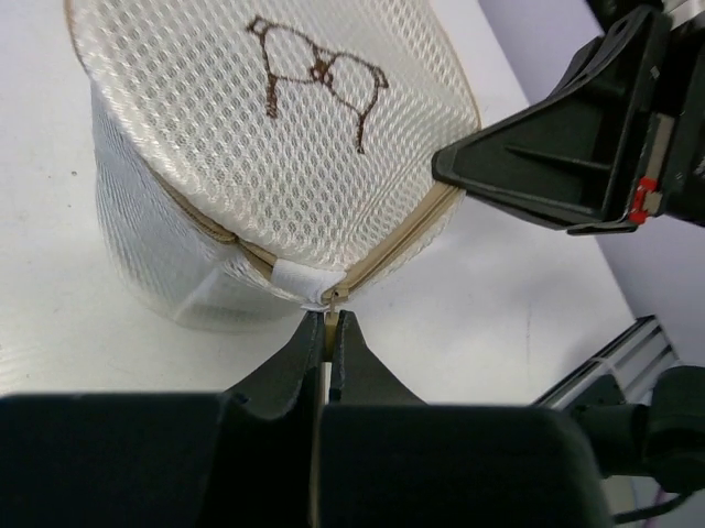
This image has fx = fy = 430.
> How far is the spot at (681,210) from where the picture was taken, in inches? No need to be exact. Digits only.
8
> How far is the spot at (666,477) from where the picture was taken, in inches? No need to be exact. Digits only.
13
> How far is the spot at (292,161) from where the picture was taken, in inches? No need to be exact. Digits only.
5
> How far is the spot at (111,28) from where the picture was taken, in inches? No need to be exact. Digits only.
4
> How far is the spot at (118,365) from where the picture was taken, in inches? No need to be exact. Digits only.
10
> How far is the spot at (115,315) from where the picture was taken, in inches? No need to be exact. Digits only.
10
